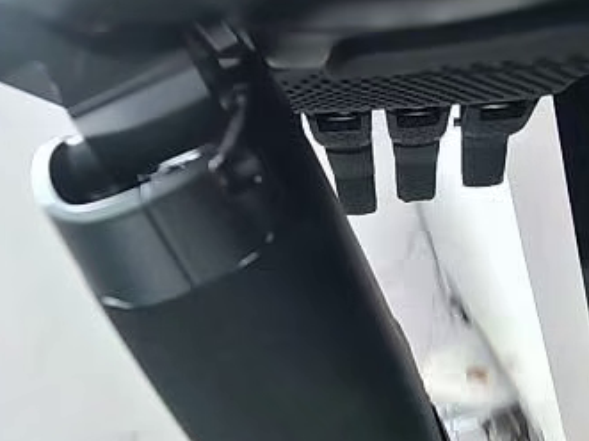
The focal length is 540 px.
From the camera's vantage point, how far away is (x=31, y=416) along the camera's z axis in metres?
0.776

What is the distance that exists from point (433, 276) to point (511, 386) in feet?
1.343

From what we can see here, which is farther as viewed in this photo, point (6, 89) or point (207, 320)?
point (6, 89)

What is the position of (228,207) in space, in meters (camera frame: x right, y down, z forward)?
(-0.007, -0.001, 0.057)

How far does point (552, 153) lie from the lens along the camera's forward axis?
13.03 inches

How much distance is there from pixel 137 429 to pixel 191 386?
807 mm

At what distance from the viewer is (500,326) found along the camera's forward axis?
18.79 inches

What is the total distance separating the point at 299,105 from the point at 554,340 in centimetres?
35.1

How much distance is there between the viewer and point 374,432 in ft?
0.224

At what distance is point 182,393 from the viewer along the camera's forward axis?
0.217 feet

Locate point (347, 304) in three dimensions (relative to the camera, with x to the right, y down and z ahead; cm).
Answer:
(0.7, 1.1, 6.6)

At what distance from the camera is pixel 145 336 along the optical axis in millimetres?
64

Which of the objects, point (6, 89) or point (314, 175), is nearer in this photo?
point (314, 175)

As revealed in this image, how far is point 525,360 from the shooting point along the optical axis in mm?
399

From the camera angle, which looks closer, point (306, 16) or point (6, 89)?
point (306, 16)

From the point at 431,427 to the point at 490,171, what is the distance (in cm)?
9.3

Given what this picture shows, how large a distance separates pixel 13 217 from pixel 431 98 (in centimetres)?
73.3

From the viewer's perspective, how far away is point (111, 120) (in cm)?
6.0

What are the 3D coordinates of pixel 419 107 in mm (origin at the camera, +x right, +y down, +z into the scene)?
(25, -22, 105)

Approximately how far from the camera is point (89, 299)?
73.9 centimetres

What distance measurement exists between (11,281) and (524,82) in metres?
0.777
